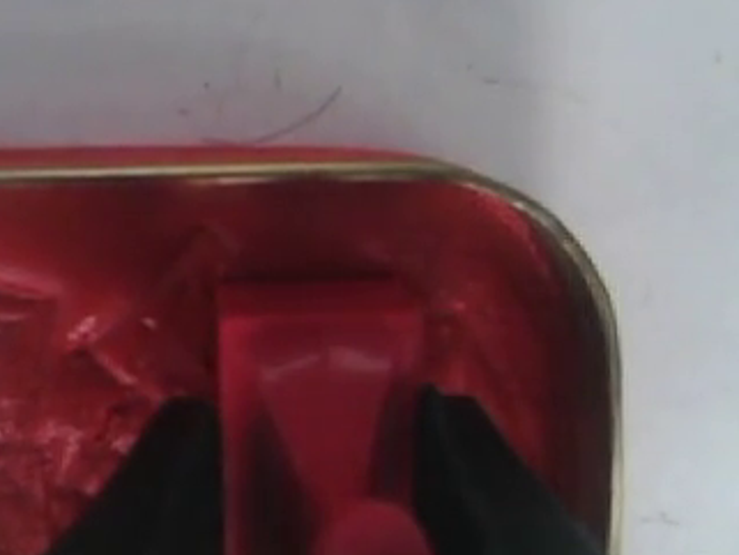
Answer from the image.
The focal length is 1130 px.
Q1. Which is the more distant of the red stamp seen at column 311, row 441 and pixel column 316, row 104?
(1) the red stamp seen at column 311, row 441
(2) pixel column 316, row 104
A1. 2

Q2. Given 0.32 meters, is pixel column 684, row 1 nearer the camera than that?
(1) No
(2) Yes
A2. 2

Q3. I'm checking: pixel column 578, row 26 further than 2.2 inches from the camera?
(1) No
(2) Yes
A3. 2

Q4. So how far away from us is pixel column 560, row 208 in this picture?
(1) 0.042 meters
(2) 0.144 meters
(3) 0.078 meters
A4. 2

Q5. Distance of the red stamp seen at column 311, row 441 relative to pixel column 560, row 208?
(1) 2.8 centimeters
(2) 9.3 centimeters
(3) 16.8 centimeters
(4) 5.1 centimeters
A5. 4

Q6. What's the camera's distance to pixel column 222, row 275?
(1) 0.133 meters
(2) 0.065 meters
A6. 1

